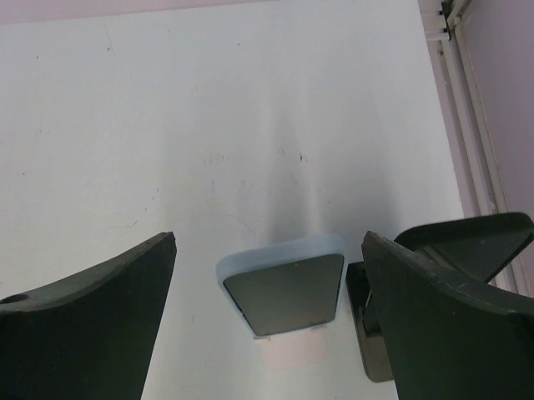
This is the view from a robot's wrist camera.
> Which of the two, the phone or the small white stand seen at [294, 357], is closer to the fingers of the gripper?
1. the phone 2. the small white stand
1
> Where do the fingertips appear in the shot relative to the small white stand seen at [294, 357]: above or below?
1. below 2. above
2
